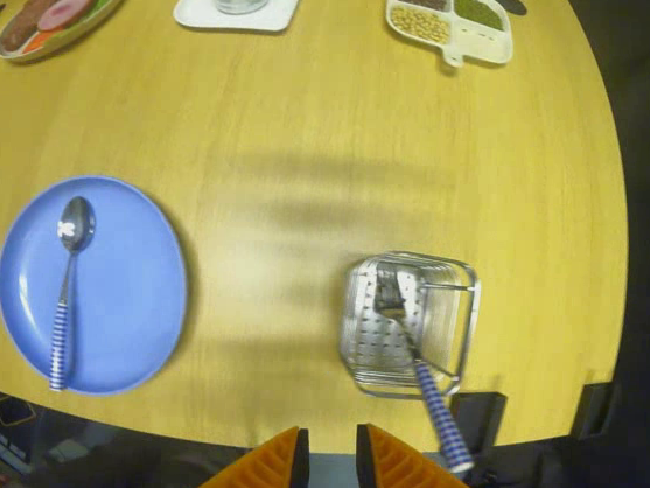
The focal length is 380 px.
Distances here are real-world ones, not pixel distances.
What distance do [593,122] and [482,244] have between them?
0.877 feet

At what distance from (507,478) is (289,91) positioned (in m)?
1.436

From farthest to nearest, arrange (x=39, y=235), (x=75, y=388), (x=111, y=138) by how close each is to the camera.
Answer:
(x=111, y=138) > (x=39, y=235) > (x=75, y=388)

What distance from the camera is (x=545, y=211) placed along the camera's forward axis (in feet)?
1.159

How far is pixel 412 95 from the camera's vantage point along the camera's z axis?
1.162 feet

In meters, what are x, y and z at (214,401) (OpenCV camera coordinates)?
(-0.101, 0.157, 0.303)

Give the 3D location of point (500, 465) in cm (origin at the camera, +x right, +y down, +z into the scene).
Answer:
(61.8, 87.4, 102.3)

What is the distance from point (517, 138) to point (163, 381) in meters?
0.447

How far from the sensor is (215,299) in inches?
12.42

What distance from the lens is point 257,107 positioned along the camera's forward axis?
34.0 centimetres

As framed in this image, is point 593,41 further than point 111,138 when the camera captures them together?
Yes

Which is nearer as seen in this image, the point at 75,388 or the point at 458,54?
the point at 75,388

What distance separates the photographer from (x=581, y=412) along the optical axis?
0.328 m

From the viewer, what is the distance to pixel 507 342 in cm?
33.5

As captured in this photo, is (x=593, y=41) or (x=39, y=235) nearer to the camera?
(x=39, y=235)

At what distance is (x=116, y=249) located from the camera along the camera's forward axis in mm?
305

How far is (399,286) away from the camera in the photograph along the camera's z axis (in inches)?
12.71

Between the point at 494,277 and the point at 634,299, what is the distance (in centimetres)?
21.9

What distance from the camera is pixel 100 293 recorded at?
30.0cm

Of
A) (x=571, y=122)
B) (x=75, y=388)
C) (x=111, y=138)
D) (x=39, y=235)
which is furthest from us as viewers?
(x=571, y=122)

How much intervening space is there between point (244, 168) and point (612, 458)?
591 millimetres

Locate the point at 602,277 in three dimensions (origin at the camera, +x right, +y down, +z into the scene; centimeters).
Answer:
(31.7, 3.4, 35.4)

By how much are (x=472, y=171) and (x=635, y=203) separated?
24.9 cm
